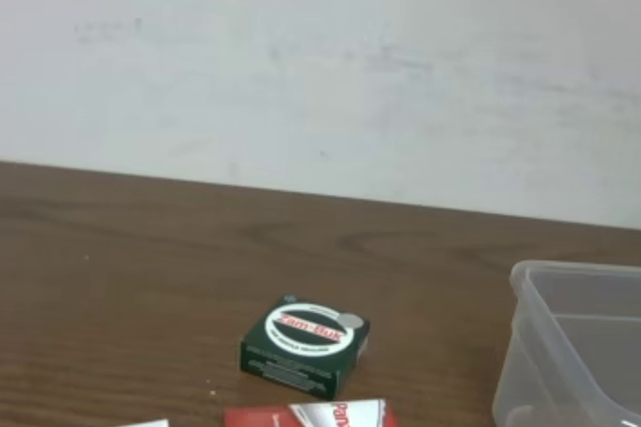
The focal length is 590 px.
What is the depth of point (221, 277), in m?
0.456
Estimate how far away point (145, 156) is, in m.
0.586
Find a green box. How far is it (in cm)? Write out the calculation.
Location: (301, 348)
Endpoints: (253, 326), (356, 362)
Apparent size = √((356 − 253)² + (362 − 326)²) = 109 px
Physical size ≈ 6.8 cm
Distance = focal length × physical size / apparent size = 590 × 6.8 / 109 = 36.8 cm
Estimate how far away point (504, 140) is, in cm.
59.6
